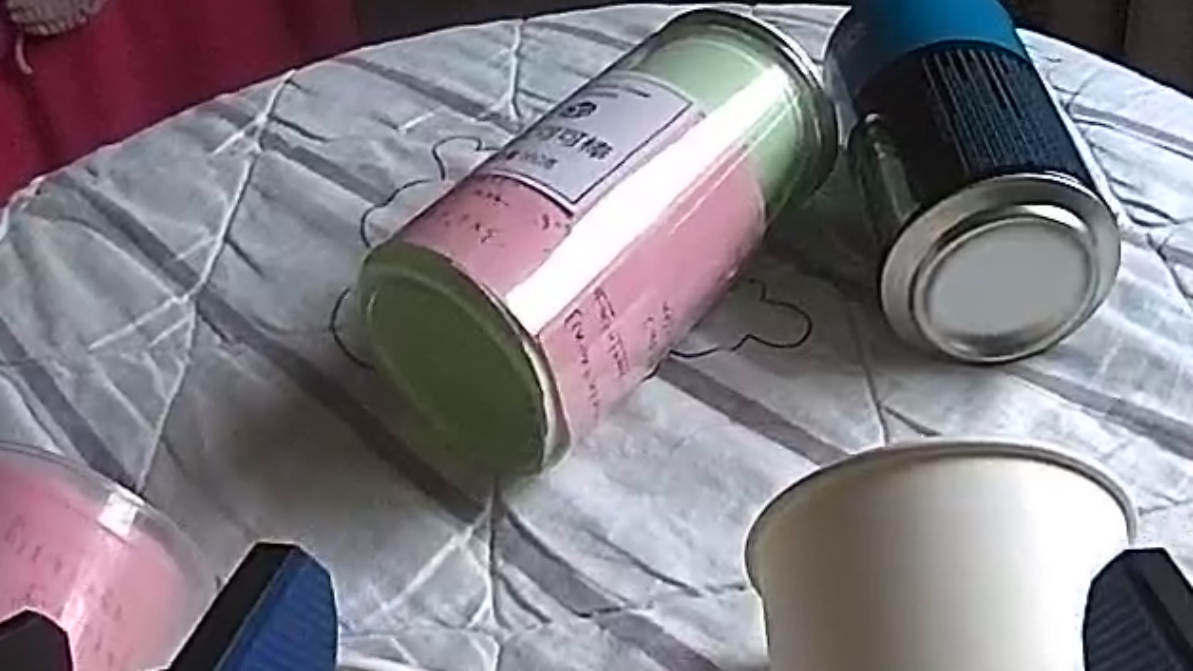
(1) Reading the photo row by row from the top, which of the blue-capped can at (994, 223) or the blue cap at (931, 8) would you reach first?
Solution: the blue cap
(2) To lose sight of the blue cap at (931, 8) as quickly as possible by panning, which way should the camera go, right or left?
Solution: left
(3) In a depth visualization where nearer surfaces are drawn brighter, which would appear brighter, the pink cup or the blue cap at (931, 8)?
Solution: the pink cup
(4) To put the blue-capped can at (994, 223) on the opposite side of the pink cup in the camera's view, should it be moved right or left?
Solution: left
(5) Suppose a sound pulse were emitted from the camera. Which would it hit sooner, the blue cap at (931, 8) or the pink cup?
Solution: the pink cup
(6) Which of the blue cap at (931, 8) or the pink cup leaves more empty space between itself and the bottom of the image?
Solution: the blue cap
